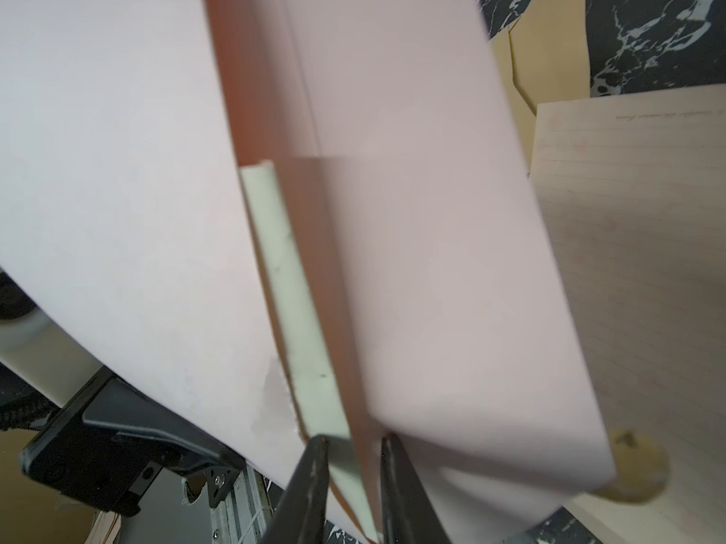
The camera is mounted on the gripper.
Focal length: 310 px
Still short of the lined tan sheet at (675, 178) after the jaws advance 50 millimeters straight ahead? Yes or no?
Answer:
Yes
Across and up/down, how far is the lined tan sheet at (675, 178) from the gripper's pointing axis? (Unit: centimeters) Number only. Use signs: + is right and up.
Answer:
[15.0, 5.8]
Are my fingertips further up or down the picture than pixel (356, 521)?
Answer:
Up
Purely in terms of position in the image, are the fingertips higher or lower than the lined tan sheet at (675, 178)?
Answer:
Lower
